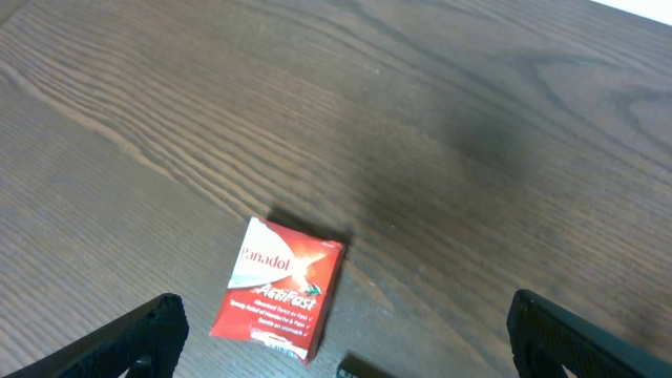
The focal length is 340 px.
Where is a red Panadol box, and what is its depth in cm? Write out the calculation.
Location: (274, 309)
Edges: (263, 343), (296, 231)
Apparent span = sqrt((296 - 263)^2 + (343 - 231)^2) = 117 px
Real span ≈ 7.7 cm
Distance = focal length * real span / apparent span = 340 * 7.7 / 117 = 22.4 cm
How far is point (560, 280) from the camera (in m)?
0.253
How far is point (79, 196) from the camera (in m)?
0.304
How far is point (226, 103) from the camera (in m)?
0.324
